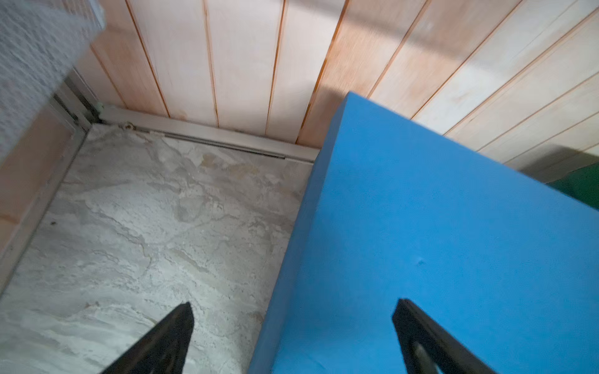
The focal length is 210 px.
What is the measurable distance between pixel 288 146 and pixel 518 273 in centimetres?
26.0

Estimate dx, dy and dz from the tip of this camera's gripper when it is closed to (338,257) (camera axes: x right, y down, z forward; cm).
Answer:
(2.8, -1.0, 3.8)

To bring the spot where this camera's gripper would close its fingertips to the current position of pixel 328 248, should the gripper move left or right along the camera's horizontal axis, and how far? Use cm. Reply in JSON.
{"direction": "right", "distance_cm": 2.1}

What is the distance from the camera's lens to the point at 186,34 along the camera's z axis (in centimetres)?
20.6

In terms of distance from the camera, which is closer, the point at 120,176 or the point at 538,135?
the point at 120,176

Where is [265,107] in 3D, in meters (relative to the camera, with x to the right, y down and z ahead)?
(-0.037, -0.101, 0.270)

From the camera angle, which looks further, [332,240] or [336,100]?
[336,100]

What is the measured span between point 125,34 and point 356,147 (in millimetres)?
249

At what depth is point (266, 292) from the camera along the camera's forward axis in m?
0.23

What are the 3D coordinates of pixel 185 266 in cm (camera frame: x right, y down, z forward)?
(-11.3, 7.3, 21.7)

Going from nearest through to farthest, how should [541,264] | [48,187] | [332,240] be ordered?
[332,240], [541,264], [48,187]

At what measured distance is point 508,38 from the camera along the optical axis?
19.3cm

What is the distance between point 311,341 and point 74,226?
252 mm

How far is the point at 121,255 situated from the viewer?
0.21m

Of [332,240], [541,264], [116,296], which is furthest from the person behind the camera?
[116,296]

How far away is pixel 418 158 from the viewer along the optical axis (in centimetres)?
18.3

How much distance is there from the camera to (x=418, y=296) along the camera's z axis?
0.14 metres

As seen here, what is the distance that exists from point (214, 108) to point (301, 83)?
4.76 inches

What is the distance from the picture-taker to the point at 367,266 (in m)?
0.14

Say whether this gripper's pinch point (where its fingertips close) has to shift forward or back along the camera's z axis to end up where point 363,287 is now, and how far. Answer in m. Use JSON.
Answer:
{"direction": "forward", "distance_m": 0.035}

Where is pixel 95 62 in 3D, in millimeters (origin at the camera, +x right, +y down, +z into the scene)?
(-223, -135, 235)

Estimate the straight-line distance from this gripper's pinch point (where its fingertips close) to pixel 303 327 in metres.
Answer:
0.03

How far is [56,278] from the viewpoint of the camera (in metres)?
0.19

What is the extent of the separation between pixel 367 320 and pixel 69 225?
283 mm

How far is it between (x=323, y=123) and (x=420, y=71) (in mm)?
119

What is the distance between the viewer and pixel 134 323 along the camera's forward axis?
0.19m

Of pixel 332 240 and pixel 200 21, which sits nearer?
pixel 332 240
